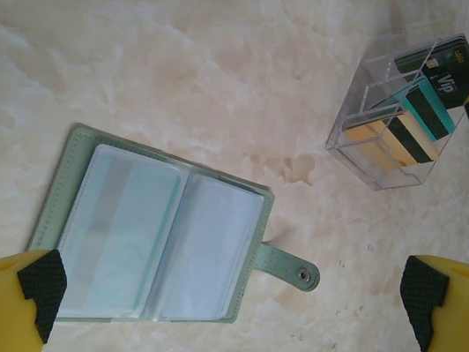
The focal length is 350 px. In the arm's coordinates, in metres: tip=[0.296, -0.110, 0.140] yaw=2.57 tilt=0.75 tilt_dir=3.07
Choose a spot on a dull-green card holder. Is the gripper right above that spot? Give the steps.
Dull-green card holder: at (266, 258)
Going straight down, the gripper lands at: (91, 184)
Gap right in the image: about 0.133 m
Gap up in the image: about -0.081 m
Image right, in the arm's axes = (cos(yaw), sin(yaw)) = (cos(2.57), sin(2.57)) = (-0.841, 0.541)
Image up, in the arm's axes = (-sin(yaw), cos(yaw)) = (-0.541, -0.841)
Move = gap right * image right + gap up * image up = 0.133 * (-0.841, 0.541) + (-0.081) * (-0.541, -0.841) = (-0.068, 0.140) m
Goal = tip + move = (0.296, -0.110) + (-0.068, 0.140) = (0.228, 0.030) m
Distance to move = sqrt((-0.068)^2 + 0.140^2) = 0.156 m
Lined up (within 0.02 m)? 0.156 >= 0.02, so no
